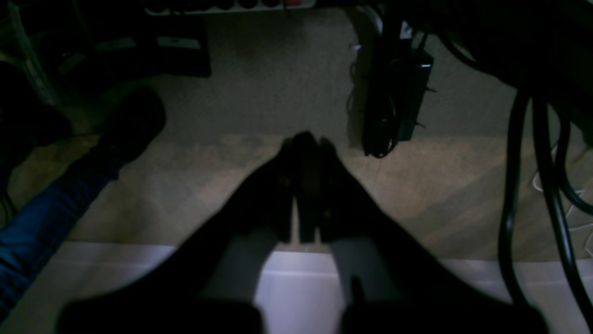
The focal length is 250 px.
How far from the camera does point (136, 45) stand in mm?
527

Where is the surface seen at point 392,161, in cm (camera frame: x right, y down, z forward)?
(29.1, -2.6, 80.6)

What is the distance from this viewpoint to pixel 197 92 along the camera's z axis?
67.7 centimetres

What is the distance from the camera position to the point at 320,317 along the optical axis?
97.1 centimetres

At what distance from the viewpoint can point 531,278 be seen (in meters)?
1.082

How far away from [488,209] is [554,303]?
531 millimetres

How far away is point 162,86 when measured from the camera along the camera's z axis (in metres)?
0.669

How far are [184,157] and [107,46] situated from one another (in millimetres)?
365

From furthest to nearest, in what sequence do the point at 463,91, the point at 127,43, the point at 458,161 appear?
the point at 458,161, the point at 463,91, the point at 127,43

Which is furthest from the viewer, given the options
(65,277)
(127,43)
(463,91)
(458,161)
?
(65,277)

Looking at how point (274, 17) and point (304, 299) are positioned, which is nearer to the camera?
point (274, 17)

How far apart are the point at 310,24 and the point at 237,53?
0.186 meters

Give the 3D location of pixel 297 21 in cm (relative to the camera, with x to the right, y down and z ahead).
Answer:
(-0.9, -33.0, 55.9)

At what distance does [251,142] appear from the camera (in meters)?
0.773

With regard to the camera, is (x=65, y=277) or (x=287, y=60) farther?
(x=65, y=277)

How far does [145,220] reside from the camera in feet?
3.410

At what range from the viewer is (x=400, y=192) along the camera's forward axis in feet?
2.914

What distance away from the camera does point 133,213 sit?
1.011 m

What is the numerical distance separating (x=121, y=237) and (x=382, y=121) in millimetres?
1206

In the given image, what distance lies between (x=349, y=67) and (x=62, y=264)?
1.355 meters

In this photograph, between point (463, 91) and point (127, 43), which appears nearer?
point (127, 43)

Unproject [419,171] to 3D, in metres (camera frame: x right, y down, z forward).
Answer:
(0.389, 0.006, 0.828)

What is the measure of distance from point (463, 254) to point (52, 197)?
1406 millimetres
